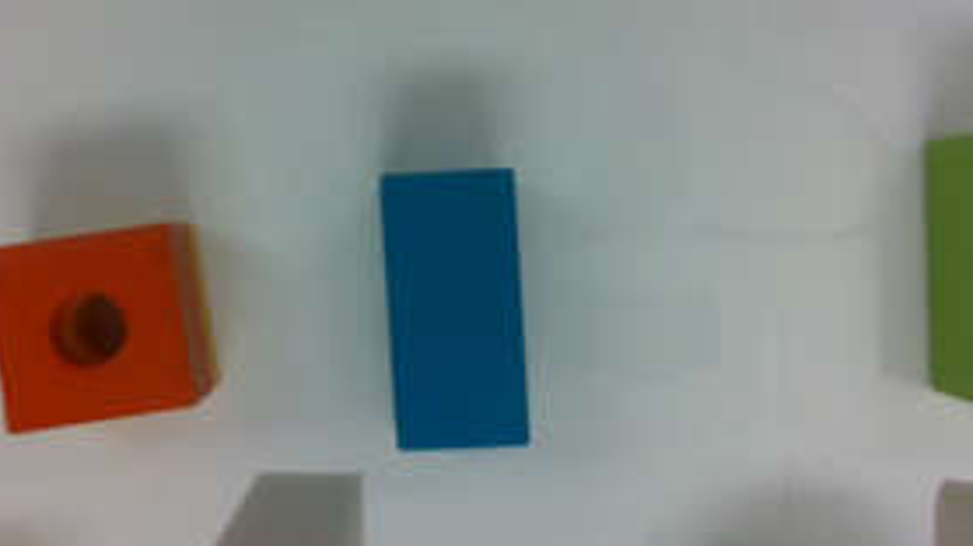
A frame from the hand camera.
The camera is 25.6 centimeters above the table.
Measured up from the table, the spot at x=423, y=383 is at 2.7 centimeters.
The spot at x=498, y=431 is 2.7 centimeters above the table.
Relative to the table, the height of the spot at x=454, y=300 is 2.7 centimeters.
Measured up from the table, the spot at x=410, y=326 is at 2.7 centimeters.
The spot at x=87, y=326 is 1.5 centimeters above the table.
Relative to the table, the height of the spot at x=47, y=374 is 2.8 centimeters.
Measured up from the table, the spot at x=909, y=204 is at 0.0 centimeters.
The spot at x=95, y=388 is 2.8 centimeters above the table.
